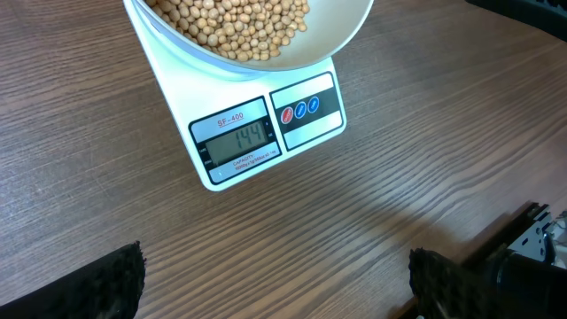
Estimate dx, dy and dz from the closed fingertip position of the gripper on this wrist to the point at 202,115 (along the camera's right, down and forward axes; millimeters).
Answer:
(-63, -68, 129)

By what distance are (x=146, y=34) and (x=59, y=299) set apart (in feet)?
0.61

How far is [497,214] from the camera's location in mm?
429

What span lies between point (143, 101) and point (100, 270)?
182mm

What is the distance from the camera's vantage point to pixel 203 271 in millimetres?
255

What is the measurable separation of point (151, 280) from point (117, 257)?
7.20 inches

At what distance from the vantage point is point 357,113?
31.2cm

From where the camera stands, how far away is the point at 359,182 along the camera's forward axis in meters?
0.32

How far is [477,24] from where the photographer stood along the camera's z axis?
1.264 feet

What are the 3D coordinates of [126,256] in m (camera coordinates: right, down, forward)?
(-0.047, 0.029, 0.086)

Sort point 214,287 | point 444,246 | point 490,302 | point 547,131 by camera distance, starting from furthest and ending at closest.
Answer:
point 547,131 > point 444,246 > point 214,287 > point 490,302

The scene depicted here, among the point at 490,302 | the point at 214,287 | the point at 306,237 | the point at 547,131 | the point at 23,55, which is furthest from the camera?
the point at 547,131

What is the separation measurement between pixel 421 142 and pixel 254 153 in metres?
0.22

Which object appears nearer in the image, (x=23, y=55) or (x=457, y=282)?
(x=457, y=282)

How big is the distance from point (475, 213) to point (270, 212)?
314 millimetres

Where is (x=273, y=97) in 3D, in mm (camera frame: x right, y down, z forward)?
(-10, -54, 249)

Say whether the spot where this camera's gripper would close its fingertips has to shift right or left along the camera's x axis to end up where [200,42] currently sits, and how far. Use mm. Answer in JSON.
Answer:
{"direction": "left", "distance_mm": 55}

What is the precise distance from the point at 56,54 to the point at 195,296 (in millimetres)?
219

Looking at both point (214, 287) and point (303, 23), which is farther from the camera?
point (214, 287)

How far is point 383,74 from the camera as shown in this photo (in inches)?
12.74

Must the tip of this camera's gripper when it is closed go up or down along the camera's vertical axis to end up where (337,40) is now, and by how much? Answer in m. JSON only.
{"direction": "up", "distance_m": 0.111}

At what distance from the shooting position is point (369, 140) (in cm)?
32.1

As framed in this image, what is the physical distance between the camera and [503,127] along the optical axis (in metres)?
0.42

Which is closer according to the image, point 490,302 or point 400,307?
point 490,302

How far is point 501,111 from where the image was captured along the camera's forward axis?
0.42 m

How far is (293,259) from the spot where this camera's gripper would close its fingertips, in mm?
207

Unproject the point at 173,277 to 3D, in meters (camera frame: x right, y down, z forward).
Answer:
(-0.095, 0.101, 0.245)
